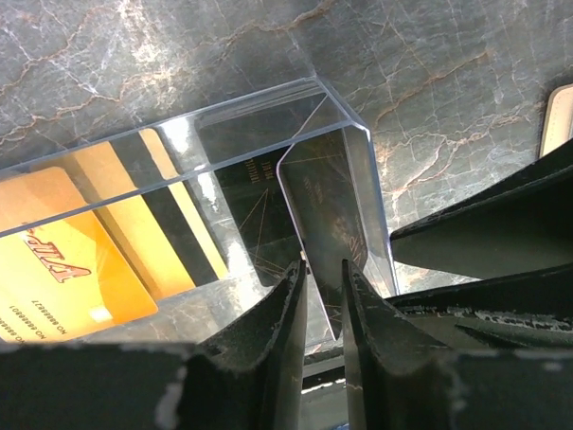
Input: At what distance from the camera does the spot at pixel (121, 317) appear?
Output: 21.6 centimetres
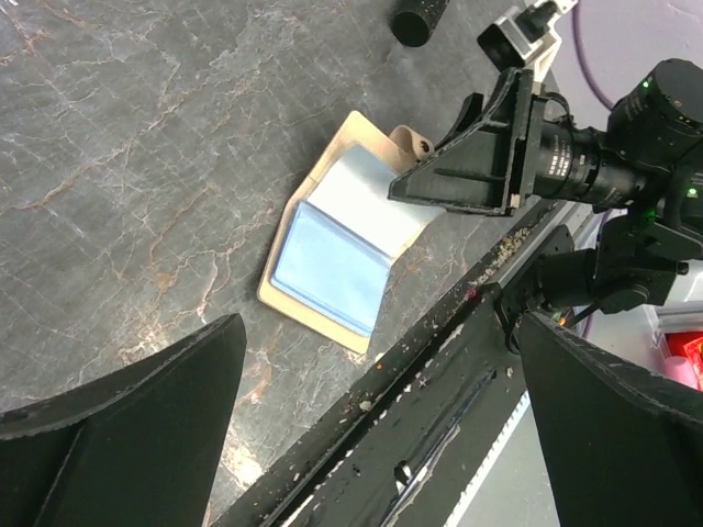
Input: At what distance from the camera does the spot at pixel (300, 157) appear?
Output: 36.3 centimetres
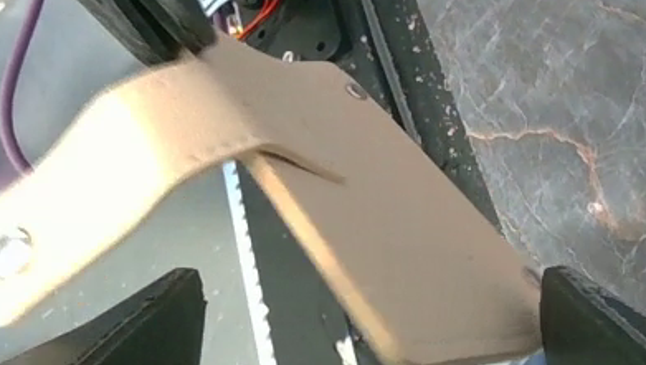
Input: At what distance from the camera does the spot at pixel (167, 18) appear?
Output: 12.2 centimetres
